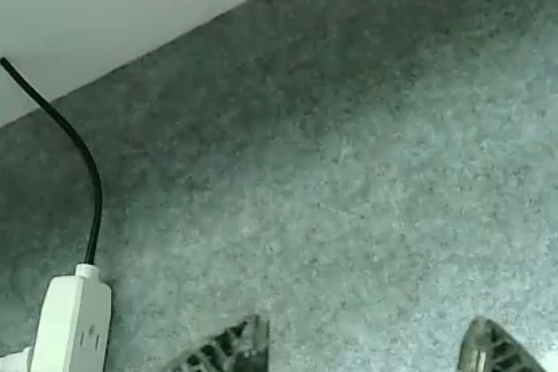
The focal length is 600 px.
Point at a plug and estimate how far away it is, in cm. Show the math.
Position in the image: (67, 356)
Edge pixels: (41, 319), (108, 329)
Size in the image = √((108 - 41)² + (329 - 319)²) = 68 px
Real size ≈ 3.1 cm
Depth = focal length · real size / size in the image = 600 · 3.1 / 68 = 27.4 cm
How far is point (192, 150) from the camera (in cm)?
32.9
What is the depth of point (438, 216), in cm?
28.9
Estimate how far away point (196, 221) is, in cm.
31.5
